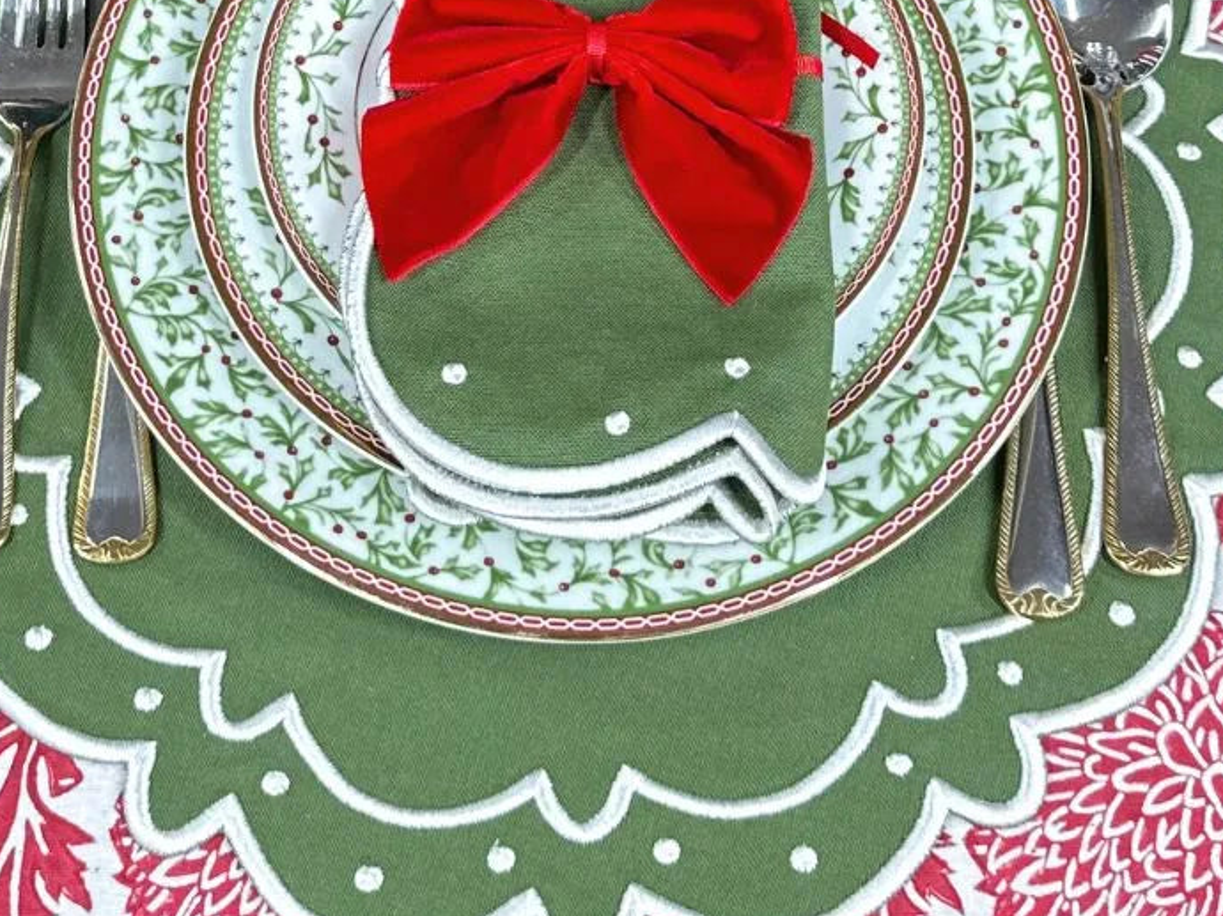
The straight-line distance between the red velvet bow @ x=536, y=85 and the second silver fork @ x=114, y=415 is 15.0 cm.
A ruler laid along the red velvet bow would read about 12.3 cm.
